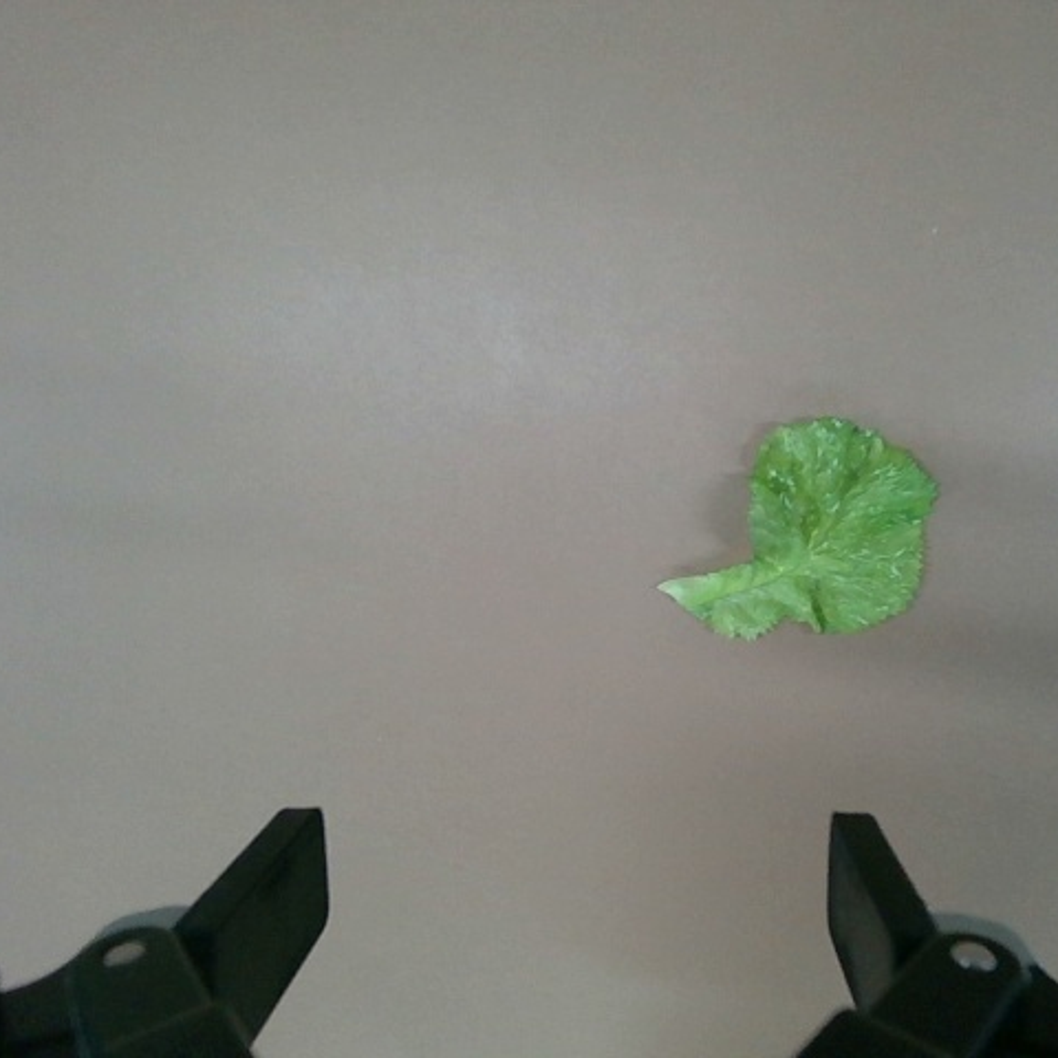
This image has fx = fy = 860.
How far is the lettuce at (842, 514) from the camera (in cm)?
51.9
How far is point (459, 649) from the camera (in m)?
0.561
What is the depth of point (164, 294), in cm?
54.8
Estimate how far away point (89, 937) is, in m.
0.635
